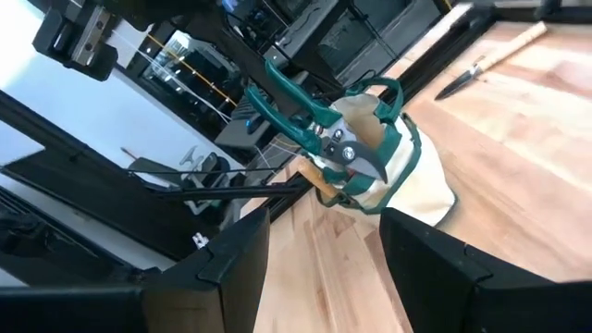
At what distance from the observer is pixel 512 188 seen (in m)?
0.328

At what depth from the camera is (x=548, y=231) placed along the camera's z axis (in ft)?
0.911

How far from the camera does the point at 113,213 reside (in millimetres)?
2489

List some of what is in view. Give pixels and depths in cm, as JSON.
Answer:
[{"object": "wooden-handled trowel", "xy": [490, 58], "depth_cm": 47.2}]

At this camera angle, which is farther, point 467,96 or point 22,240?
point 22,240

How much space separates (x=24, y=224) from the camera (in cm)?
62.3

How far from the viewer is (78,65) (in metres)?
0.233

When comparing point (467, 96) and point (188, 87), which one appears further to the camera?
point (188, 87)

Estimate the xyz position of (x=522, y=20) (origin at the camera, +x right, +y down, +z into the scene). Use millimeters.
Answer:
(359, -237, 482)

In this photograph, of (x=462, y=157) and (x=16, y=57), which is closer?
(x=462, y=157)

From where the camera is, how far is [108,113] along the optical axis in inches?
120.92

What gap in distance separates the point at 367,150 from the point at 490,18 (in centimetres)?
44.1

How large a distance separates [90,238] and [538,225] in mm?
2994

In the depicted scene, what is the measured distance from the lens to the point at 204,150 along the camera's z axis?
3458 mm

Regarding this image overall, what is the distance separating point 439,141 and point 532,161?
5.51 inches

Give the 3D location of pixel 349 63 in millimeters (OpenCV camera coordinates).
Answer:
(567, -1228, 3569)

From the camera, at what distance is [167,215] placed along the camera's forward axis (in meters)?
0.645

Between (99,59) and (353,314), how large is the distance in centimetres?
38.7
